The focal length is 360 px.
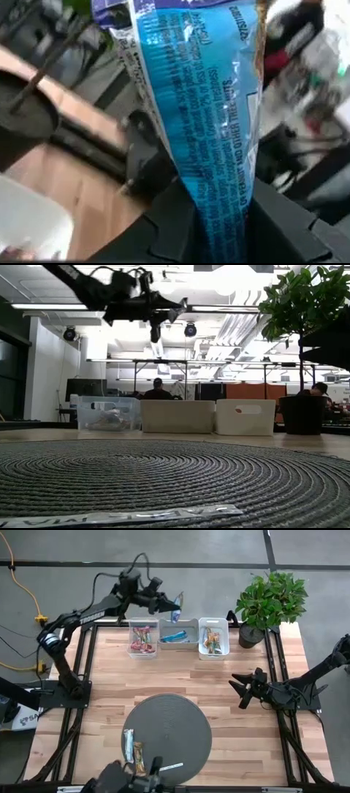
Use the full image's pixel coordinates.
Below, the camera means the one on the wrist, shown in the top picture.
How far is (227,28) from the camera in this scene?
7.8cm

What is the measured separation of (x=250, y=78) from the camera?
8.1cm

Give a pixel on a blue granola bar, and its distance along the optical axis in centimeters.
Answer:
[199,70], 7.8 centimeters

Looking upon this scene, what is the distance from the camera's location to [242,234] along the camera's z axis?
86 mm

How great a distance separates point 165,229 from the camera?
2.71 inches

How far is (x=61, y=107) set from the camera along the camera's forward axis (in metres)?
0.689

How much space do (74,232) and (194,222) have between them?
0.477m

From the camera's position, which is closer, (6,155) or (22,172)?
(6,155)

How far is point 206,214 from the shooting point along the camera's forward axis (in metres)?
0.084

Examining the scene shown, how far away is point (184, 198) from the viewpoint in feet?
0.275

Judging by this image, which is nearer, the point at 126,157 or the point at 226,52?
the point at 226,52

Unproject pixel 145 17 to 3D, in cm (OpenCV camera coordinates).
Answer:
(-0.6, -2.5, 7.9)

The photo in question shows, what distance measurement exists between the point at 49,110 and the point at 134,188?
231 mm

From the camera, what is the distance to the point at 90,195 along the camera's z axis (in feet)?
1.938

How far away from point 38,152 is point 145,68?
0.545m

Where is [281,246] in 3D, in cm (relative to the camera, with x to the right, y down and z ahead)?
(2.0, 2.2, 6.7)

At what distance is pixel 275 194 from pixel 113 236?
51.4 cm

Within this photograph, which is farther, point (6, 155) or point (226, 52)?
point (6, 155)
